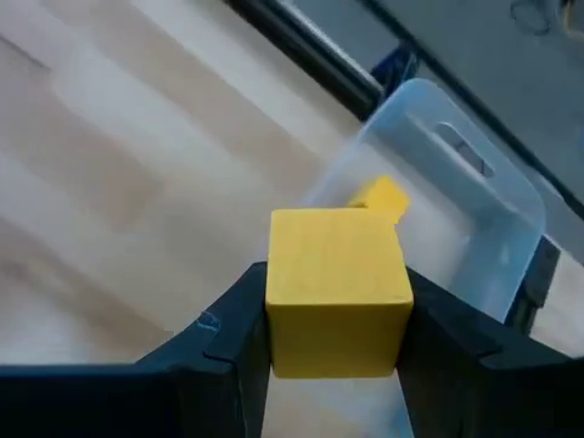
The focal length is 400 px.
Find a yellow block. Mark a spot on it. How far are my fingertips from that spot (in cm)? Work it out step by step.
Where the fingertips would meet: pixel (338, 285), depth ≈ 10.9 cm
Yellow block: pixel (340, 298), depth ≈ 8.0 cm
Ahead = object depth − fingertip depth = 8.0 − 10.9 = -2.9 cm
Right of the fingertips ≈ -0.2 cm
Down from the fingertips ≈ -0.2 cm
Straight-line distance = √(ahead² + right² + down²) = √((-2.9)² + (-0.2)² + (-0.2)²) = 2.9 cm
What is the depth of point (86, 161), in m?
0.246
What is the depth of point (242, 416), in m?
0.066
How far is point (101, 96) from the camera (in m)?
0.256
